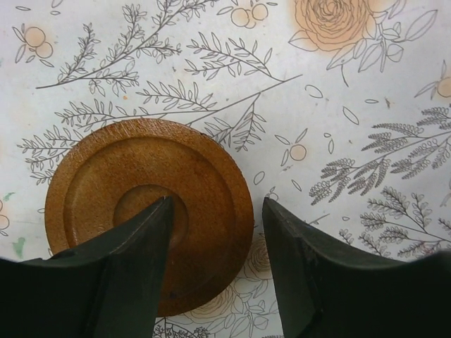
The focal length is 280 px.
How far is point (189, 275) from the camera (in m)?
0.152
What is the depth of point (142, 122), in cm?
13.5
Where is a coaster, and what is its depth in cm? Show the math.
Location: (132, 162)
Endpoints: (66, 155), (243, 262)
Span in pixels = sqrt((243 - 66)**2 + (262 - 155)**2) = 207 px
Actual span ~ 10.7 cm
Depth = focal length * actual span / span in pixels = 280 * 10.7 / 207 = 14.5 cm
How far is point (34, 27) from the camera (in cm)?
13.8
